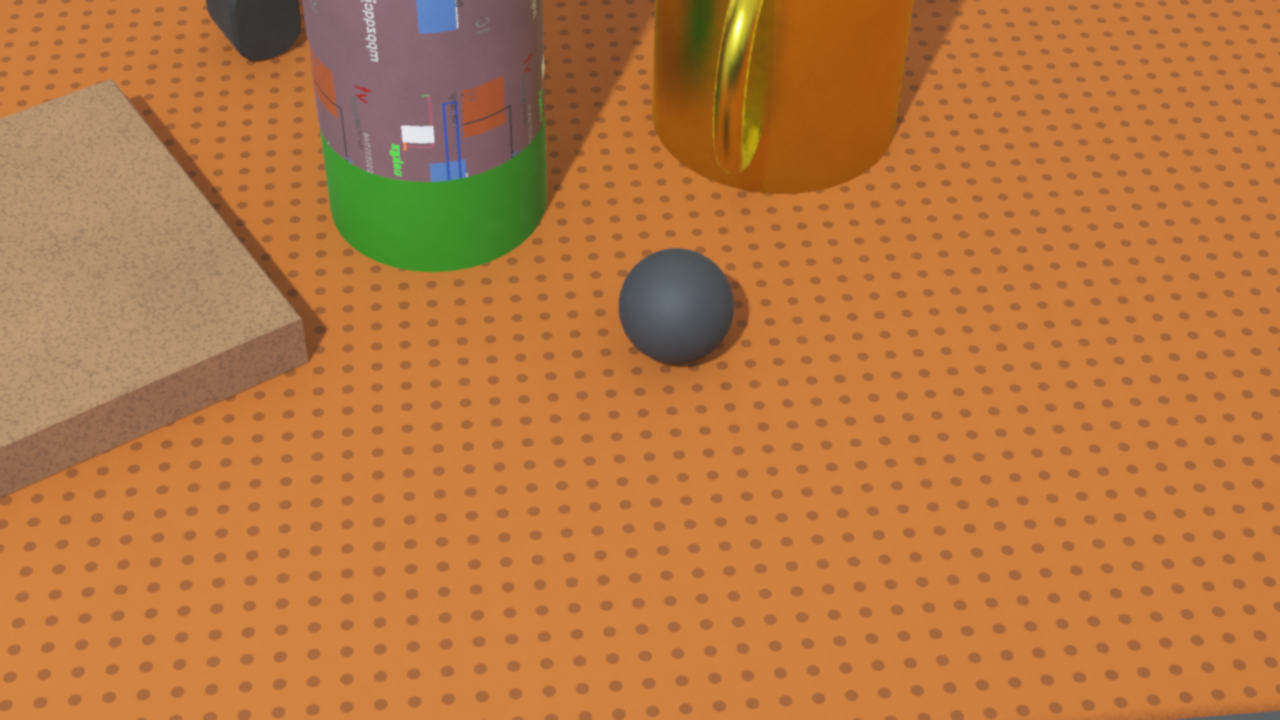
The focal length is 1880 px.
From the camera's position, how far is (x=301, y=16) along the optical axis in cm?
73.8

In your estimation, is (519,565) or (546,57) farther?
(546,57)

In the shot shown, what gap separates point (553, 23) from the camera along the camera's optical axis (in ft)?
2.420

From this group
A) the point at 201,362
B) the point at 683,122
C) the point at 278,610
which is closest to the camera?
the point at 278,610

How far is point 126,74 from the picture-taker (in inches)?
27.96

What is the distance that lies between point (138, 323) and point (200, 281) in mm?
25

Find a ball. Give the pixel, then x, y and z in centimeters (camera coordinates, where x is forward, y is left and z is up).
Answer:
[676, 306], at (58.2, -1.1, 1.7)

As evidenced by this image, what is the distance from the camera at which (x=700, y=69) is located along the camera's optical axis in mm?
643

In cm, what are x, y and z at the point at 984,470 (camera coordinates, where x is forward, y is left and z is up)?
(57.9, -10.6, -3.4)

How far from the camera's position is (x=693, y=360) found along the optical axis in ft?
1.959

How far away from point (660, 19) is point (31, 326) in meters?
0.234

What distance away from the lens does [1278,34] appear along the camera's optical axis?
0.741 meters

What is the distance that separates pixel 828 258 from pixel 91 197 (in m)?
0.249

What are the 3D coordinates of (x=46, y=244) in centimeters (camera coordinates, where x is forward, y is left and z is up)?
(61.2, 19.3, 3.8)

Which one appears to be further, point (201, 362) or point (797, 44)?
point (797, 44)

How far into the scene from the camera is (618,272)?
2.095 ft

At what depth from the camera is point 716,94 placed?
59.9cm

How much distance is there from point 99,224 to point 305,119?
10.2cm
